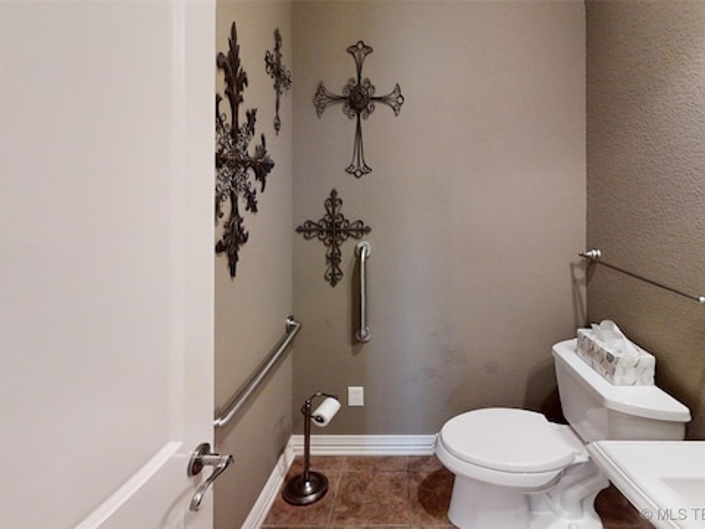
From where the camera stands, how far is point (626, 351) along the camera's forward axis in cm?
119

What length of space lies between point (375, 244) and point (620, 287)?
1141mm

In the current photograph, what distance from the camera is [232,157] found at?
4.23ft

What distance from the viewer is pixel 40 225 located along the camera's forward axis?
1.44 ft

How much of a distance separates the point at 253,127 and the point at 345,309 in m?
0.98

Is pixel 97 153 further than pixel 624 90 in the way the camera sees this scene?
No

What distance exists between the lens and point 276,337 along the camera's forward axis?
1757mm

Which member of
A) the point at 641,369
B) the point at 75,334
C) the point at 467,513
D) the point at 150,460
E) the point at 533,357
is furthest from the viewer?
the point at 533,357

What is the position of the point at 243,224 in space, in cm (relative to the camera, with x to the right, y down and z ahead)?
(-38, -14, 138)

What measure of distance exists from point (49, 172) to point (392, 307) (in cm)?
162

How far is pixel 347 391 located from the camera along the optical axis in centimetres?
200

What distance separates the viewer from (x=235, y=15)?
1.30 m

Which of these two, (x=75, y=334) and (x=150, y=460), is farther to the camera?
(x=150, y=460)

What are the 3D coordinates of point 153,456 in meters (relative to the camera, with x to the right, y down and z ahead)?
(-0.31, 0.30, 0.62)

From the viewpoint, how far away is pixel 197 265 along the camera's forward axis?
29.2 inches

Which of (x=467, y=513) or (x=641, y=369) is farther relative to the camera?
(x=467, y=513)

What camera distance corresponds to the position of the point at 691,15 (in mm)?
1097

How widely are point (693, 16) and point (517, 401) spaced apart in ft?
5.68

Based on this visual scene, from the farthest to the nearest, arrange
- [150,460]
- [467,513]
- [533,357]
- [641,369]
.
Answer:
[533,357]
[467,513]
[641,369]
[150,460]

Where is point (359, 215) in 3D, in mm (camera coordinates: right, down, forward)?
(45, -256, 1943)

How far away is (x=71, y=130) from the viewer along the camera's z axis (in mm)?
475

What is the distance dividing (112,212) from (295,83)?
5.46 ft

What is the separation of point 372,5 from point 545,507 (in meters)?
2.42
